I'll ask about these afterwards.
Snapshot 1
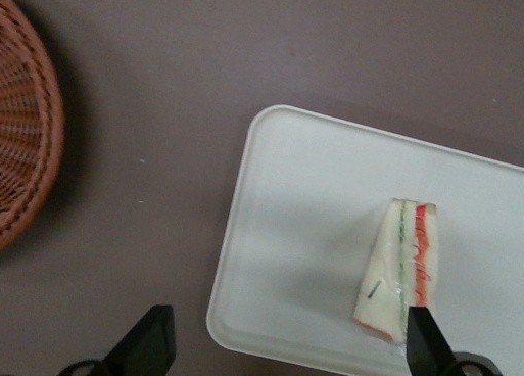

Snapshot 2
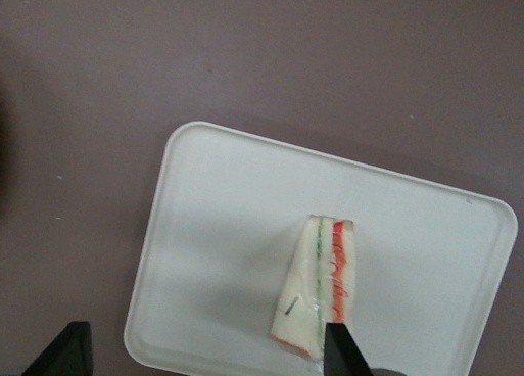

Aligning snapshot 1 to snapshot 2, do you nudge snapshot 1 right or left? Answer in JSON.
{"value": "left"}
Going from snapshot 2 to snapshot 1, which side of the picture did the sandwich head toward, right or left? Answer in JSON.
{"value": "right"}
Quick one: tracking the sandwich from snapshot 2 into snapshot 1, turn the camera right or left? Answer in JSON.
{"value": "right"}
